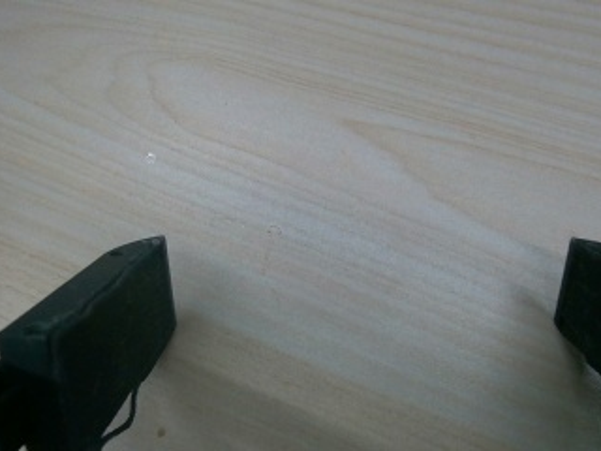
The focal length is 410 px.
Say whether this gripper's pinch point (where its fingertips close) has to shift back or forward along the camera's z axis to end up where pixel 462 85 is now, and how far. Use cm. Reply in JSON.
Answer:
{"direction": "forward", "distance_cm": 1.9}

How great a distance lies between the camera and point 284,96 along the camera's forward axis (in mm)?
132

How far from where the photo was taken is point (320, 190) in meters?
0.115

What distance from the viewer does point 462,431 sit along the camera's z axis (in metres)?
0.086

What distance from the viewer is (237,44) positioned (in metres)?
0.145

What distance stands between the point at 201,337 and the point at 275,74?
0.088 metres

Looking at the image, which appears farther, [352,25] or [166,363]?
[352,25]

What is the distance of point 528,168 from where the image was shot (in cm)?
11.5

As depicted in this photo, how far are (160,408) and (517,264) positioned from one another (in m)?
0.093

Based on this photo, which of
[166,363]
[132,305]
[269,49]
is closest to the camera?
[132,305]

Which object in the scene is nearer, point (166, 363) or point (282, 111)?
point (166, 363)

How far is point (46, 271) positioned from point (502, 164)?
12.9 centimetres

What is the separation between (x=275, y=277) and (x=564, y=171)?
89 millimetres

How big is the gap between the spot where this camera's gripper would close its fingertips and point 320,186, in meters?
0.022

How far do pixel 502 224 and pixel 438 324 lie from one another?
0.112 feet

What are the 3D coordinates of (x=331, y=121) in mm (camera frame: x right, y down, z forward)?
(10, -32, 127)

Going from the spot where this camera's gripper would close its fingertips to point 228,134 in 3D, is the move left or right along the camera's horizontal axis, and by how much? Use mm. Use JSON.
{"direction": "left", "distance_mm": 38}

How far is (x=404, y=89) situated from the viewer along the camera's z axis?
5.18 inches

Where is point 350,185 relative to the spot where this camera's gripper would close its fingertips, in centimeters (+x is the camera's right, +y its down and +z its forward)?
(-0.2, -2.0, 0.4)

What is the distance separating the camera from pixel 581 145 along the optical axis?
11.8 cm

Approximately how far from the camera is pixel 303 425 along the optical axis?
8.8 centimetres

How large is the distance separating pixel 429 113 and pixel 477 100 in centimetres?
1.7

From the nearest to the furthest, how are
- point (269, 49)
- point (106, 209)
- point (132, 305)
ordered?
point (132, 305)
point (106, 209)
point (269, 49)

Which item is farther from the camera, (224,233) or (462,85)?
(462,85)

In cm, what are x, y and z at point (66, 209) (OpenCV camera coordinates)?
(-6.5, -0.4, 11.7)

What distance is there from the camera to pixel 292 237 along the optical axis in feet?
0.358

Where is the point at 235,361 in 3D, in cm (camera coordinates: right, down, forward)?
(-1.5, 3.2, 9.5)
